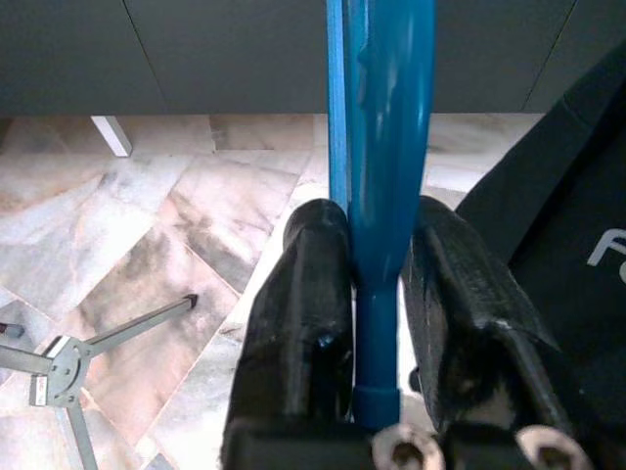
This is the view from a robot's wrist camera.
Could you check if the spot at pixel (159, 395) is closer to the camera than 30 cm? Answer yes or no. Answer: No.
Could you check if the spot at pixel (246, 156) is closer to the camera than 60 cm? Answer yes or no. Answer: No.
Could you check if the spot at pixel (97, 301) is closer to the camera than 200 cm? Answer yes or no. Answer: Yes.
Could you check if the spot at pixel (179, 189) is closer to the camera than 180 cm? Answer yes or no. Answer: Yes.
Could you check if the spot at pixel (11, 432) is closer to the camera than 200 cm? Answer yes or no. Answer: Yes.
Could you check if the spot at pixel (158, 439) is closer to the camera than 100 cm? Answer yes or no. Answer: Yes.
